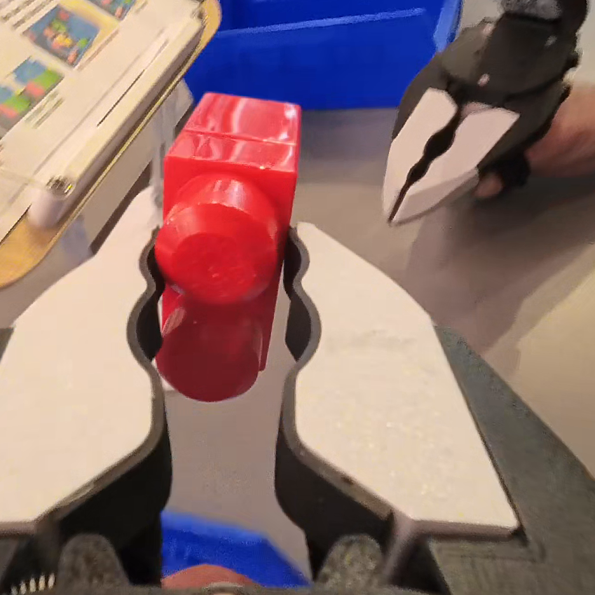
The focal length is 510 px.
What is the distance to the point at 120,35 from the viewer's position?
33.4 cm

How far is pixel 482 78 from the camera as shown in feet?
1.11

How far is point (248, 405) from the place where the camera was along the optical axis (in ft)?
1.17

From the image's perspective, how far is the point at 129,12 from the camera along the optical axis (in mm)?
346

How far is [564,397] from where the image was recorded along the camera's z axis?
33.0 cm

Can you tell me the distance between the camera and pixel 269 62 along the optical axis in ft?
1.73

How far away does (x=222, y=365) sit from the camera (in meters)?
0.13

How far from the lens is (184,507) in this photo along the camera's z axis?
320mm
